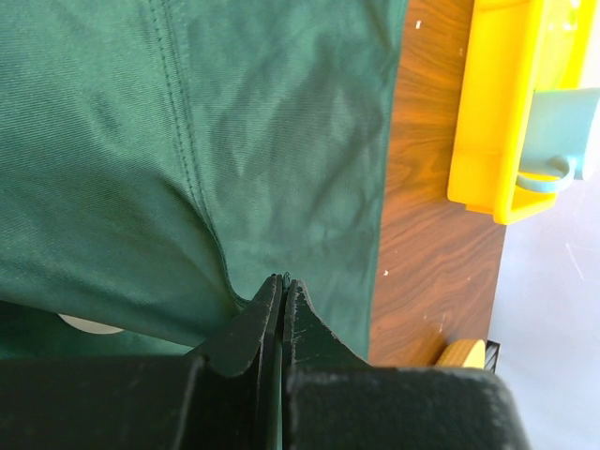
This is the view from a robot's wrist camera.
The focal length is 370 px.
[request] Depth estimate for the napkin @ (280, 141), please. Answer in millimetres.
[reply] 192
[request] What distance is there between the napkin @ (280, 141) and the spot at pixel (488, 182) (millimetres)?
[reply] 231
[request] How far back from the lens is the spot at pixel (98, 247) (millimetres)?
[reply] 132
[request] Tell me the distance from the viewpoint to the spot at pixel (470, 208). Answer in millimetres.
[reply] 377
